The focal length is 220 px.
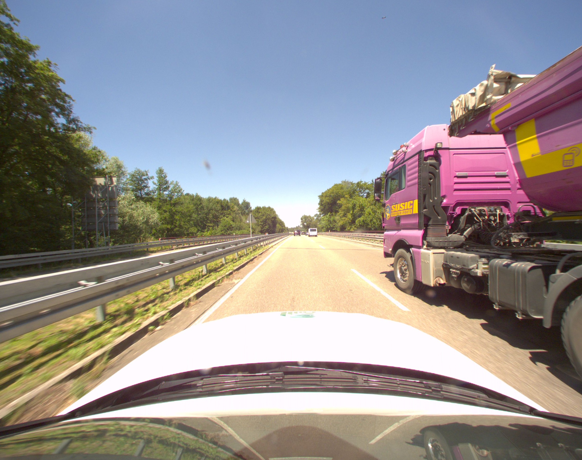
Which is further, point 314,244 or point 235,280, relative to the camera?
point 314,244

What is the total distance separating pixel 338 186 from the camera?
58.9 m

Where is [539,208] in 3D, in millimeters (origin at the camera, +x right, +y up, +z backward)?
(3899, 310, -3478)

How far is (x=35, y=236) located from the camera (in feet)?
43.0

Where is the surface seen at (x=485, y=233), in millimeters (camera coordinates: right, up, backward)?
(3122, -73, -3565)

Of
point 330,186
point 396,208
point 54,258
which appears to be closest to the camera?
point 396,208

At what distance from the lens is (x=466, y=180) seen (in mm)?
3454

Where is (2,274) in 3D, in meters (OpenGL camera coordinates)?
(-14.12, -2.18, -10.52)

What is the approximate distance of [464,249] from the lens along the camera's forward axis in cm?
352

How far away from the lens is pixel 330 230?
174 ft

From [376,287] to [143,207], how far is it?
109 ft

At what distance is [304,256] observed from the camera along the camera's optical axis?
11438mm

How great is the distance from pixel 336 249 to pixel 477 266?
11.5m

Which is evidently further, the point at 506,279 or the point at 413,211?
the point at 413,211

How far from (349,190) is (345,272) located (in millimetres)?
53738

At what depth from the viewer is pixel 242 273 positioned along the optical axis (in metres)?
7.45

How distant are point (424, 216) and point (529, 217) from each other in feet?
4.75

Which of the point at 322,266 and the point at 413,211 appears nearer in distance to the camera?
the point at 413,211

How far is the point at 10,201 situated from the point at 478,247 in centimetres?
2016

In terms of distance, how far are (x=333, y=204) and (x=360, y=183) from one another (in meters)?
10.5

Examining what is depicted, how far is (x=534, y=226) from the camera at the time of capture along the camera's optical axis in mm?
3352

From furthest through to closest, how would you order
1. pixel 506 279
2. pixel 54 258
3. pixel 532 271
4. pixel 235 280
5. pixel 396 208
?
1. pixel 54 258
2. pixel 235 280
3. pixel 396 208
4. pixel 506 279
5. pixel 532 271

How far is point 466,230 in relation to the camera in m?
3.54
